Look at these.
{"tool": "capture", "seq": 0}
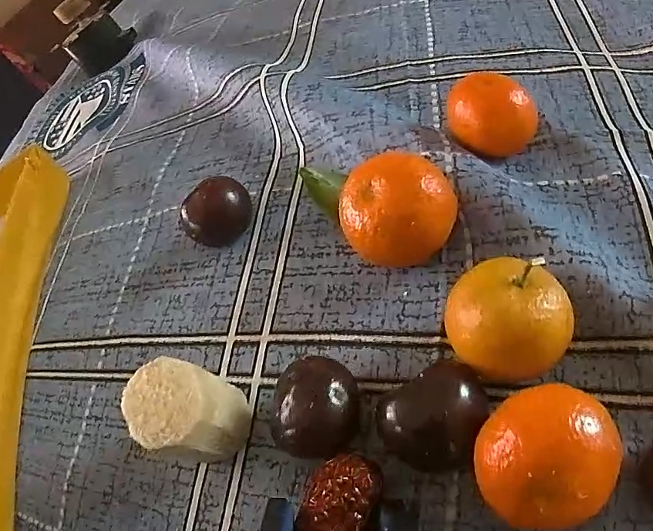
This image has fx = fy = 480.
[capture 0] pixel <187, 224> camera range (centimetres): 19
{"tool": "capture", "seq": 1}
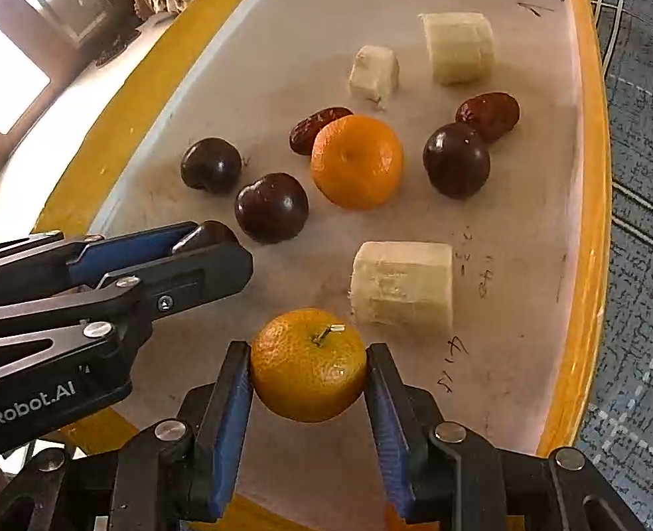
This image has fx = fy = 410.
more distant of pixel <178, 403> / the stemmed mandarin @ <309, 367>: pixel <178, 403>
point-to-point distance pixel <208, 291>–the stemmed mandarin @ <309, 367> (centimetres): 5
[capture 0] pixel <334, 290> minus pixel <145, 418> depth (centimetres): 4
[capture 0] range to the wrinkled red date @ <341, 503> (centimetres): 10
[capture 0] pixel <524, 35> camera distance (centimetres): 20
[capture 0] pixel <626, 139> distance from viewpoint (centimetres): 15
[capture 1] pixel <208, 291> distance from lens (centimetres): 13
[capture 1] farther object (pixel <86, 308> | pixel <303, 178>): pixel <303, 178>
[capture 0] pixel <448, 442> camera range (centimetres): 11
